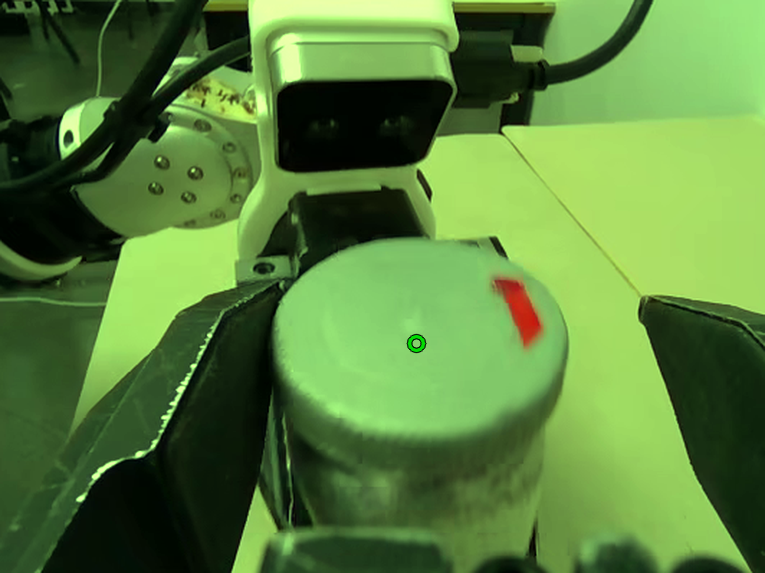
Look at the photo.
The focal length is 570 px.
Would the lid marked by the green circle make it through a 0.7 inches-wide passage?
no
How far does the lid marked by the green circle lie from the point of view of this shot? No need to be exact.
The distance from the camera to the lid marked by the green circle is 3 inches.
